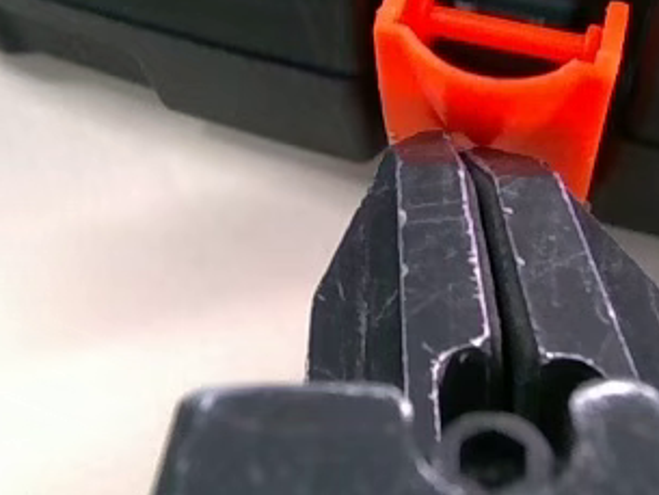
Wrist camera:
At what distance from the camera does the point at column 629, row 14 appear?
93 mm

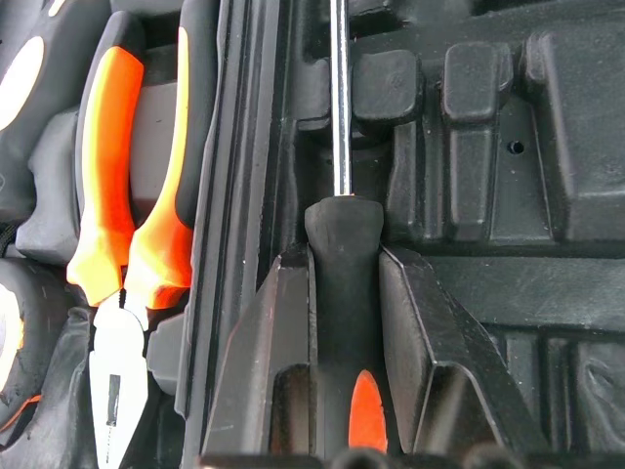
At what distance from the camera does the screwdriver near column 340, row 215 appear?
92 mm

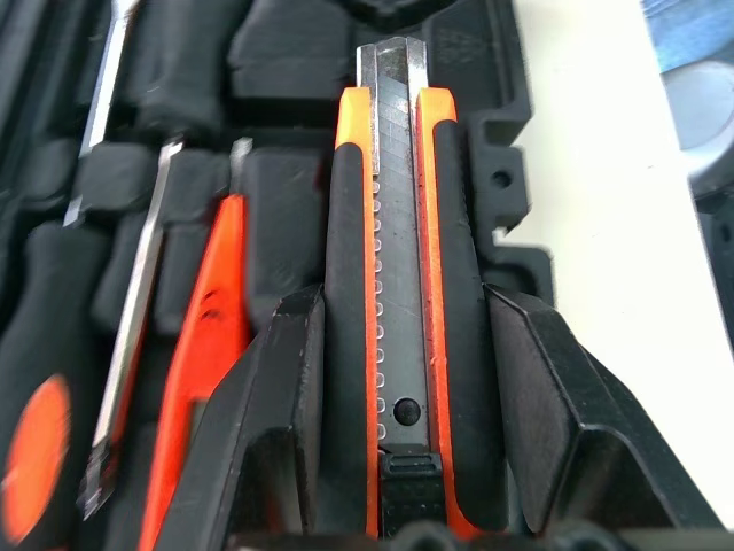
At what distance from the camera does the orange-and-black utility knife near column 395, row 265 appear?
96 mm

